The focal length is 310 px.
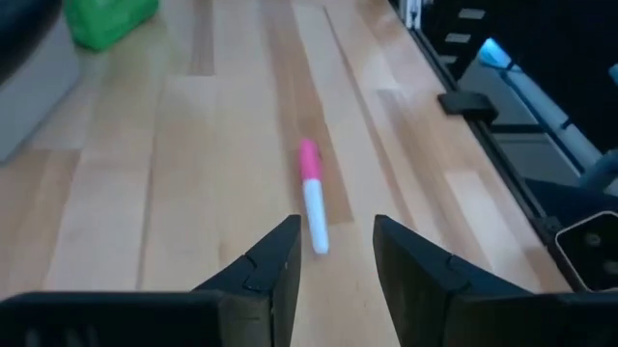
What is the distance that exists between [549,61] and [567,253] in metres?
2.234

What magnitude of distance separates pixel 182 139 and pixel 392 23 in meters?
0.303

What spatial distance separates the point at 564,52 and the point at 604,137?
1.790 feet

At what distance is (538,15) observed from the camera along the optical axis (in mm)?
1897

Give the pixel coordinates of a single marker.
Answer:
[309,193]

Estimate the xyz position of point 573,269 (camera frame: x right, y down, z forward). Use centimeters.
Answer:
(17.7, 6.3, 20.9)

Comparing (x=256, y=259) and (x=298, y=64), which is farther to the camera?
(x=298, y=64)

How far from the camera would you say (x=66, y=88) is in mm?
230

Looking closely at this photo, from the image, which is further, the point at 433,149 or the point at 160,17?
the point at 160,17

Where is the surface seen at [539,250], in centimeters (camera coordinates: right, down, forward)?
(16.6, 5.3, 22.6)

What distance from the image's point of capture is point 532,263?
0.715 feet

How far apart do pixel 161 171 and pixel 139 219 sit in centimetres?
3.7

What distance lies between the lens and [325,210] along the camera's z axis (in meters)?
0.214

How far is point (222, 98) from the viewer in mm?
259

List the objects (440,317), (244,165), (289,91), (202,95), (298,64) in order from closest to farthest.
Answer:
(440,317) < (244,165) < (202,95) < (289,91) < (298,64)

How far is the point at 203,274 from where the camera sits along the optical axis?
0.175 meters

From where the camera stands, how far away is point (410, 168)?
0.251 m

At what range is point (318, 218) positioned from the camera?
0.196m
